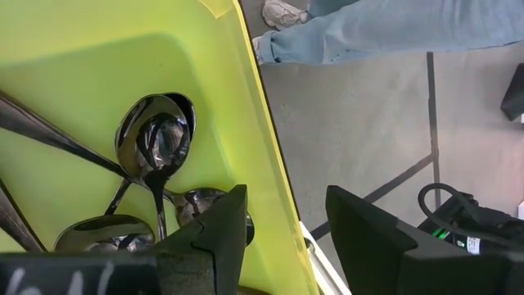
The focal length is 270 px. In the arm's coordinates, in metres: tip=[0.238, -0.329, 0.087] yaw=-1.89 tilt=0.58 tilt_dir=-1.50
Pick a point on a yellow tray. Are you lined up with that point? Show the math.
Yellow tray: pixel (255, 123)
Spot straight below the gripper: (214, 163)
Offset right in the picture ≈ 0.002 m
Offset up in the picture ≈ 0.028 m
Picture right, in the arm's axes = (cos(yaw), sin(yaw)) = (cos(-1.89), sin(-1.89)) = (-0.314, -0.949)
Picture up, in the arm's axes = (-sin(yaw), cos(yaw)) = (0.949, -0.314)
Move = offset right * picture right + offset up * picture up = 0.002 * (-0.314, -0.949) + 0.028 * (0.949, -0.314) = (0.026, -0.011) m
Target = tip + move = (0.238, -0.329) + (0.026, -0.011) = (0.264, -0.340) m
Distance to move = sqrt(0.026^2 + (-0.011)^2) = 0.028 m
Lined up (within 0.02 m)? 0.028 >= 0.02, so no
